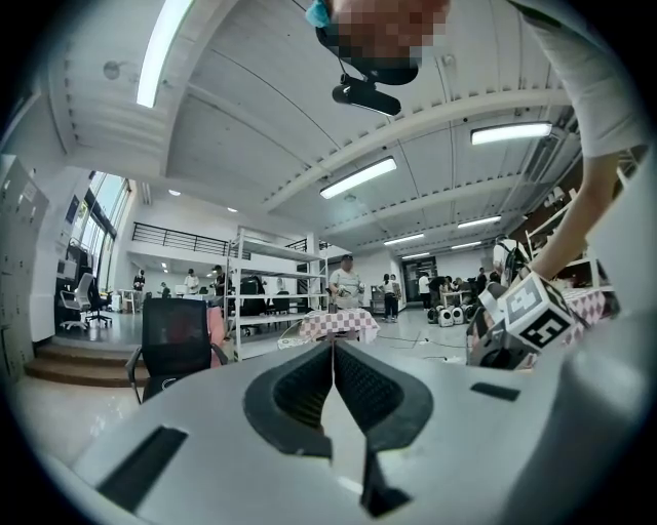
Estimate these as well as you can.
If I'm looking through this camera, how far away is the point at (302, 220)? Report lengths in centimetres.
391.9 centimetres
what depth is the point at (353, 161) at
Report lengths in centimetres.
207.7 centimetres
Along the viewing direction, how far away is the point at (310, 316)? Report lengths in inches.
72.8 inches
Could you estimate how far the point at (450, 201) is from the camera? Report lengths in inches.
117.7 inches
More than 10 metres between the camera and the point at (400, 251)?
Nope
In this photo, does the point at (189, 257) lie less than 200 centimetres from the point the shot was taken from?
Nope
